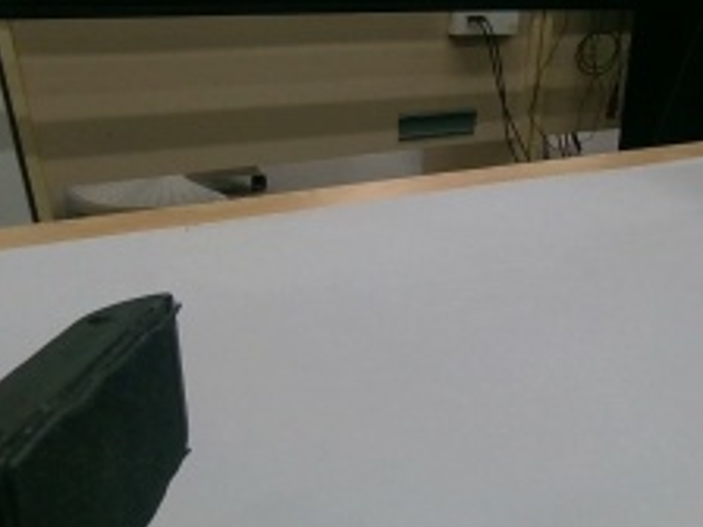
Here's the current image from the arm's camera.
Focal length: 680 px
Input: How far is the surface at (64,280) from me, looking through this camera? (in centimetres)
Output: 39.1
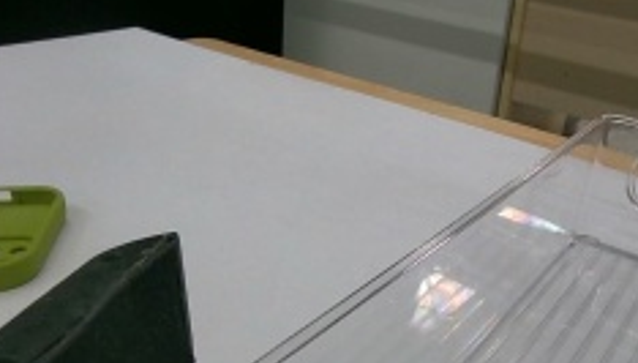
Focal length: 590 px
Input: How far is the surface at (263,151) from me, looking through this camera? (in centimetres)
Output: 42.1
